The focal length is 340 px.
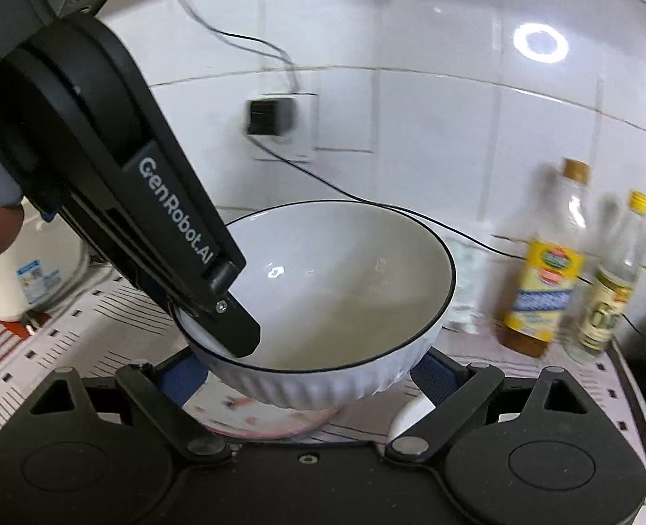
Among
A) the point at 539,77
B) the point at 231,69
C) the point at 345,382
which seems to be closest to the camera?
the point at 345,382

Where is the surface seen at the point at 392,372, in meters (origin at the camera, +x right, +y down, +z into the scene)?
(0.021, 0.034, 0.098)

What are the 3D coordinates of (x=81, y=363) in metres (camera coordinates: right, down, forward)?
(-0.323, 0.136, 0.353)

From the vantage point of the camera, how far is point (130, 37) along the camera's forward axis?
16.36 inches

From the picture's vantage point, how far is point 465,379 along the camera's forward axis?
0.09 meters

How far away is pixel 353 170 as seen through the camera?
45.2 centimetres

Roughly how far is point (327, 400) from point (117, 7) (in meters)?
0.70

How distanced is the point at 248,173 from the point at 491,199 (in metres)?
0.35

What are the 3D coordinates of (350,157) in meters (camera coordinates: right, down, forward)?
(0.038, -0.143, 0.442)

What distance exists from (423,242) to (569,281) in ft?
1.11

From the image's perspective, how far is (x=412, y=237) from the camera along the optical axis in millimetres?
155

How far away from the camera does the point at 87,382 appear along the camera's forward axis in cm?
7.0

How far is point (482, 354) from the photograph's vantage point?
432 millimetres

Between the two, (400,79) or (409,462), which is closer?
(409,462)

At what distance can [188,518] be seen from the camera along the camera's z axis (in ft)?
0.12

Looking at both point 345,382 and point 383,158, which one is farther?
point 383,158

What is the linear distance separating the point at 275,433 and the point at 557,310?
1.239ft

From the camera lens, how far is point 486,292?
46.3 cm

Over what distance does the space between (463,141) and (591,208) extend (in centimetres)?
21.8

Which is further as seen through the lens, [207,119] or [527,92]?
[207,119]

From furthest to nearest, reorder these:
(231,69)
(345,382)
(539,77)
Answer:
(231,69)
(539,77)
(345,382)

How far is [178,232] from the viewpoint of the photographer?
8.5 cm

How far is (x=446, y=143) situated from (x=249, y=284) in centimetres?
35.1
